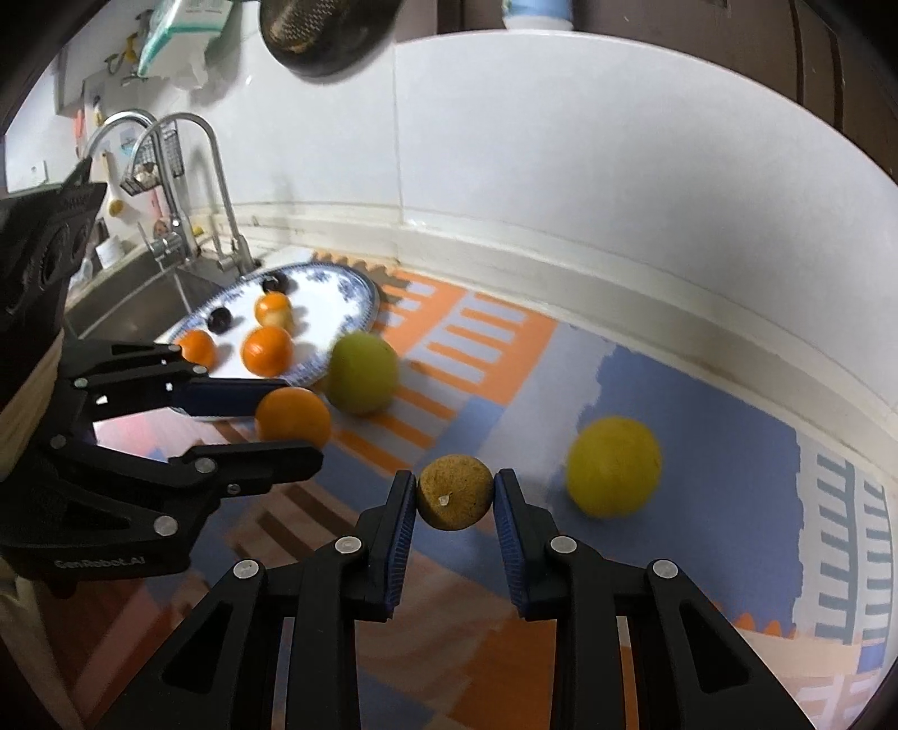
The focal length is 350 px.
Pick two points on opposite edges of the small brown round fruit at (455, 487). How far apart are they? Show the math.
Real size ≈ 2.7 cm
Endpoints: (455, 454), (455, 531)
Size in the image = 531 - 454 = 77 px
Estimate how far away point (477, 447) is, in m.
0.194
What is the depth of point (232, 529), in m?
0.150
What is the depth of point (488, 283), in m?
0.319
